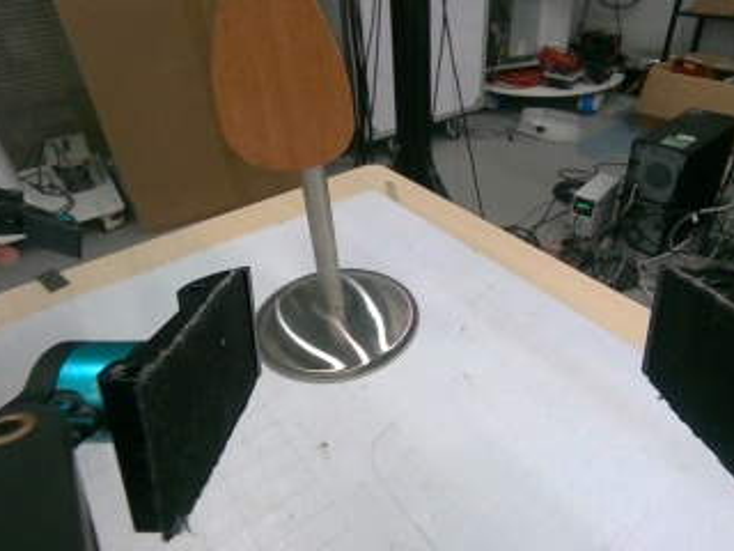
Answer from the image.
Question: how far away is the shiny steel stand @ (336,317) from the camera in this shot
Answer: Around 44.0 cm.

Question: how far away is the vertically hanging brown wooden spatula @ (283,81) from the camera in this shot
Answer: Around 27.5 cm.

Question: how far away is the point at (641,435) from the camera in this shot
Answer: Around 32.7 cm.

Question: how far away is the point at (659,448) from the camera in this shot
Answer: Around 31.7 cm.

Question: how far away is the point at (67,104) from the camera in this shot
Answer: Around 221.4 cm.

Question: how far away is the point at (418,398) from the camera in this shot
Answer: Around 37.2 cm.

